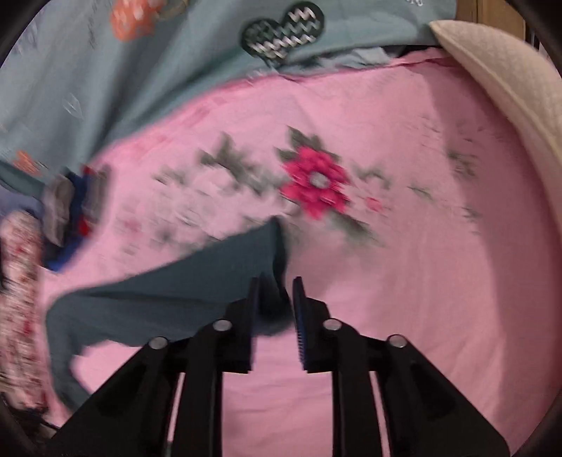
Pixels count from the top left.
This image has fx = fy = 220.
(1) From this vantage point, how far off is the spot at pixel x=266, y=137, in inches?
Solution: 9.4 inches.
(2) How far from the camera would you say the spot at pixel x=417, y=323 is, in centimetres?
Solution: 13.5 centimetres.
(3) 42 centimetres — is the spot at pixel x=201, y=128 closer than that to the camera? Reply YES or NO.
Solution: YES.
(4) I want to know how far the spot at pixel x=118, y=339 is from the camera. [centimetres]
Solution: 18.5 centimetres.
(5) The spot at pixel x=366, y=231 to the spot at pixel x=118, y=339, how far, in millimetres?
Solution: 305 millimetres.
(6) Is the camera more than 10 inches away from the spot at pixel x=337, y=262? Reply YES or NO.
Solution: NO.
